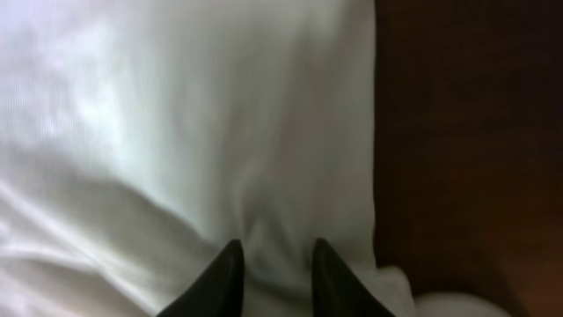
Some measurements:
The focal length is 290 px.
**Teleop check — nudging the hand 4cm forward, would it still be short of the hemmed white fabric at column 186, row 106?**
No.

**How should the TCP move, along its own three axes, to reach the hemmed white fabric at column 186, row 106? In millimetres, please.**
It's 29mm left, 48mm up and 18mm forward.

